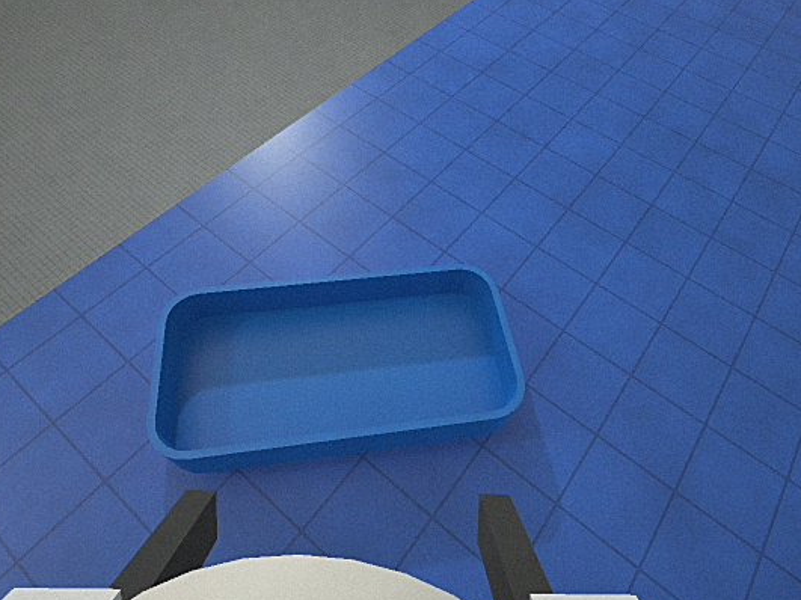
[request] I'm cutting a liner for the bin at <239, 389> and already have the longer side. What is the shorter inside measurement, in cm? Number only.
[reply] 10
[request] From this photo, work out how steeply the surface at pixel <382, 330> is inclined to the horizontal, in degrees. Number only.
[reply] 0
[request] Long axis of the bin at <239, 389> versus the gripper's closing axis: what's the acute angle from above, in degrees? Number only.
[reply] 9
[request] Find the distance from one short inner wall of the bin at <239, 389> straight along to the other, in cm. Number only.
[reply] 21
